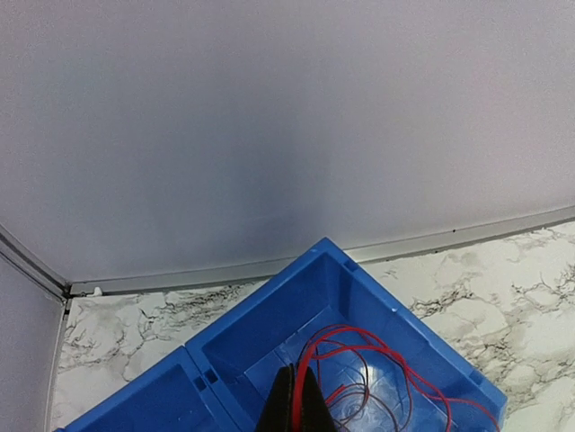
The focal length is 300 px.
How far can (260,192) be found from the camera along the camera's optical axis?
0.30 meters

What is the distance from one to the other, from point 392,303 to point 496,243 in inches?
9.67

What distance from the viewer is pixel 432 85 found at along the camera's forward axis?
8.43 inches

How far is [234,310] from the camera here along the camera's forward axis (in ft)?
0.77

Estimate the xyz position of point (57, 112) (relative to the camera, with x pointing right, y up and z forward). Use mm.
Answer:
(-202, 94, 194)

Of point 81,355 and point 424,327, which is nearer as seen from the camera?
point 424,327

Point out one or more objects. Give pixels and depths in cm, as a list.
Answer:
- blue bin (325, 247): 25.9 cm

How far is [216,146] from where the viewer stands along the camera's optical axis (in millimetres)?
249

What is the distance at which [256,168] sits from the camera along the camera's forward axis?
0.898 feet

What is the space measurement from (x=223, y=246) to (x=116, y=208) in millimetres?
136

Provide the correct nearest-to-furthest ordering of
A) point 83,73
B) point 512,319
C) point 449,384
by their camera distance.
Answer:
point 83,73 < point 449,384 < point 512,319

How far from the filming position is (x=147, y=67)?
0.603 feet

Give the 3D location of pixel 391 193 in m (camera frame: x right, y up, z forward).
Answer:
(0.105, 0.031, 0.313)

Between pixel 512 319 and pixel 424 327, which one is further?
pixel 512 319

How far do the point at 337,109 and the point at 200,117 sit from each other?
0.11 meters

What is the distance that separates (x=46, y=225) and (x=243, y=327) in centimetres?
29.8

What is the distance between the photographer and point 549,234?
34.2 cm

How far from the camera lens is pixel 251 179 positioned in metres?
0.28
